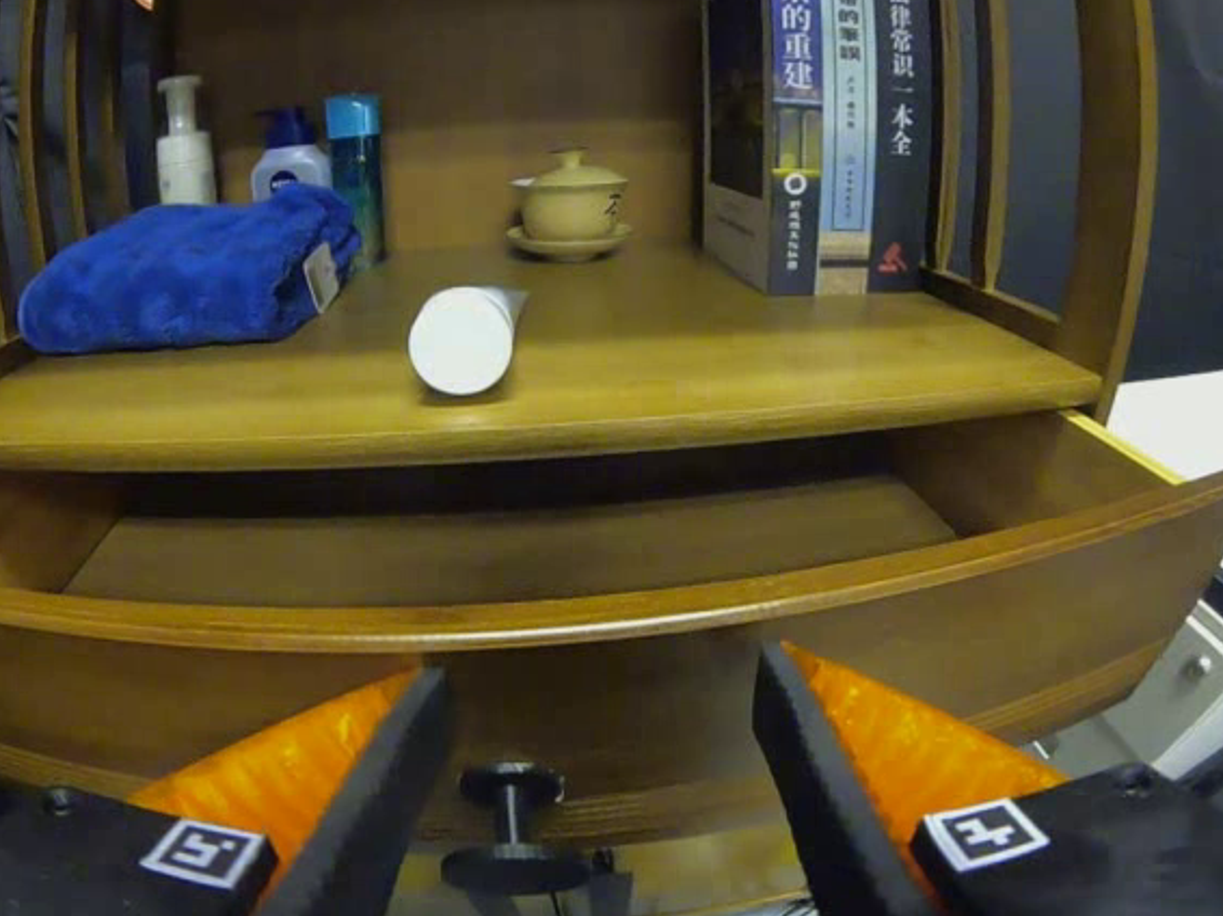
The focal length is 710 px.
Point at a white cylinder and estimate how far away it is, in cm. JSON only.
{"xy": [465, 338], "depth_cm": 25.1}
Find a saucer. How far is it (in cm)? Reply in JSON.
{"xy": [571, 249], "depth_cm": 49.4}
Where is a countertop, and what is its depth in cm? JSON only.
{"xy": [703, 385], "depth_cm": 27.3}
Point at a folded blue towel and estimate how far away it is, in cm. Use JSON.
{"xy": [189, 273], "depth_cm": 31.5}
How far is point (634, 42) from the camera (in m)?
0.52
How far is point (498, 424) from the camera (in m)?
0.24
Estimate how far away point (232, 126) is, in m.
0.51
